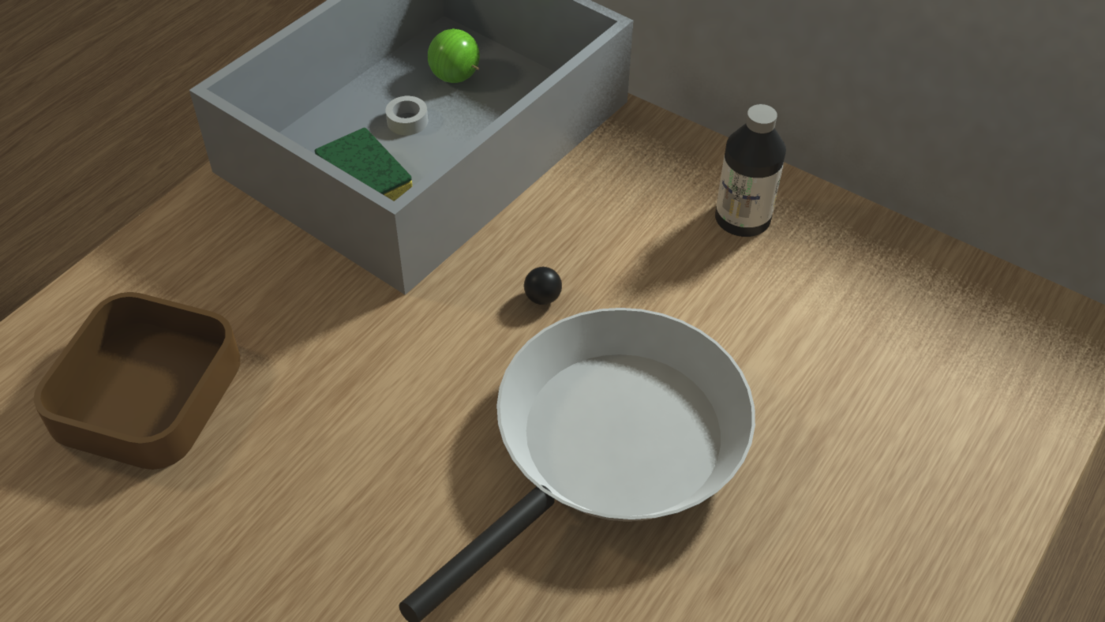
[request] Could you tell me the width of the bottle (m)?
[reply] 0.06
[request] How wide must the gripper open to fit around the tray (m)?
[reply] 0.16
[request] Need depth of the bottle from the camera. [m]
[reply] 1.24
